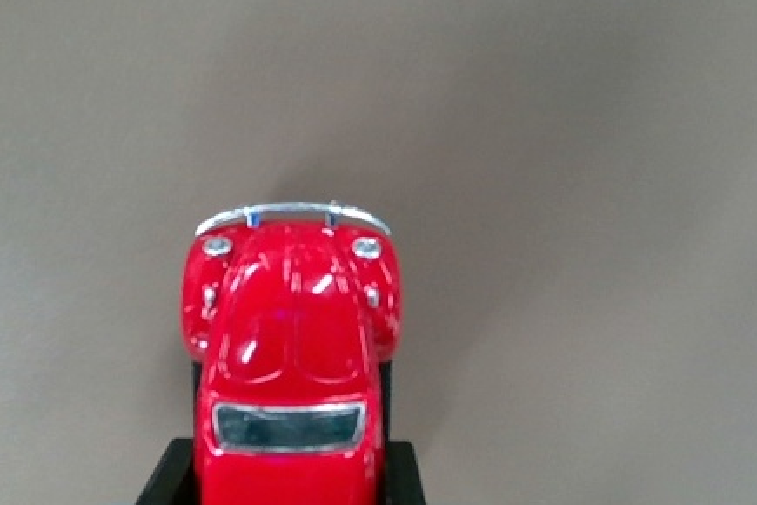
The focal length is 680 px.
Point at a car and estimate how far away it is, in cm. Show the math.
Location: (289, 316)
Opposite edges: (195, 424), (387, 424)
Size in the image = 387 - 195 = 192 px
Actual size ~ 3.9 cm
Depth = focal length * actual size / size in the image = 680 * 3.9 / 192 = 13.8 cm
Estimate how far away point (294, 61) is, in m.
0.189
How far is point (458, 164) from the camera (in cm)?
20.0
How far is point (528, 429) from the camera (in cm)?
21.6
